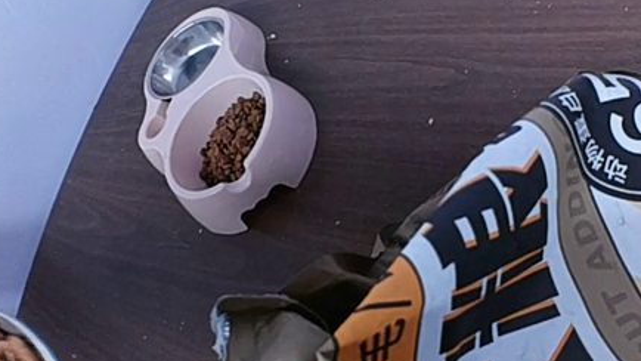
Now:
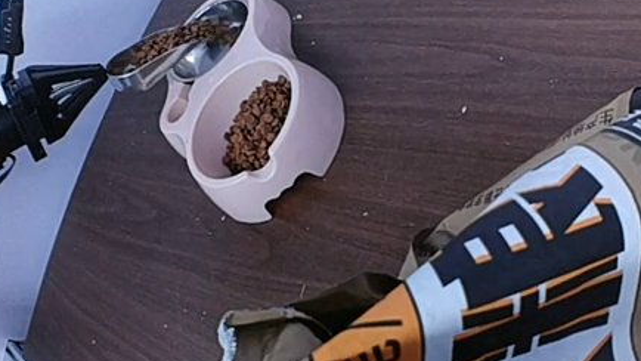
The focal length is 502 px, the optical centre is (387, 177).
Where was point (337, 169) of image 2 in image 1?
[310, 181]
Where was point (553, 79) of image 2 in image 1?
[515, 89]
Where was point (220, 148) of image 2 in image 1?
[197, 163]
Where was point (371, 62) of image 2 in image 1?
[342, 79]
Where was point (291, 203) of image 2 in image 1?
[266, 214]
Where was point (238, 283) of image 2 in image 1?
[215, 293]
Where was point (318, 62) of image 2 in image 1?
[291, 79]
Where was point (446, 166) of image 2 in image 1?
[415, 175]
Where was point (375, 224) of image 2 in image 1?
[347, 231]
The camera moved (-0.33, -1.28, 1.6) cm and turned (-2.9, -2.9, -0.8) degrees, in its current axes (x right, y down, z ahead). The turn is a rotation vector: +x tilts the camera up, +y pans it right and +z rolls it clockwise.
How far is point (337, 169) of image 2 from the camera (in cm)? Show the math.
In image 1: (310, 181)
Lens distortion: small
Corrected for the turn = (310, 181) rotated by (2.9, 2.9, 0.8) degrees = (336, 155)
Shift in y = 155 - 169 = -14 px
Pixels from centre = 155 - 177 = -22 px
Depth = (focal length * move down - pixels from centre * move ahead) / shift = (502 * (-1.28) - (-22) * 1.6) / (-14) = (-642.56 - (-35.2)) / (-14) = -607.36 / (-14) = 43.4 cm
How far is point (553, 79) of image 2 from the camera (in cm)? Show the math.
In image 1: (515, 89)
Lens distortion: too large to triangulate
Depth by eye ~ 36.3 cm
